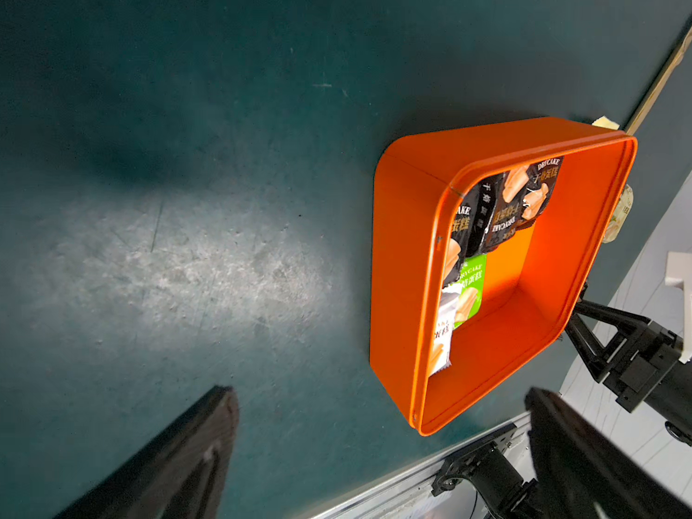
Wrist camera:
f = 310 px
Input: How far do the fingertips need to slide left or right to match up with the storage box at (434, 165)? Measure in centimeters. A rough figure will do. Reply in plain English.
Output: Just about 2 cm right.
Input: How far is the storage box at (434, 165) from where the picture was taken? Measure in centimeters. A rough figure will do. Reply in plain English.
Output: Around 14 cm.
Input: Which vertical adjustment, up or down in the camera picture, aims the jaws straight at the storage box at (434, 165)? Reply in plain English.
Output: Go up.
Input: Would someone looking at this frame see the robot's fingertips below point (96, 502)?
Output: No.
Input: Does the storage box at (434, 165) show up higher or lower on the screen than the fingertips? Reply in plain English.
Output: In the picture, the storage box at (434, 165) appears higher than the fingertips.
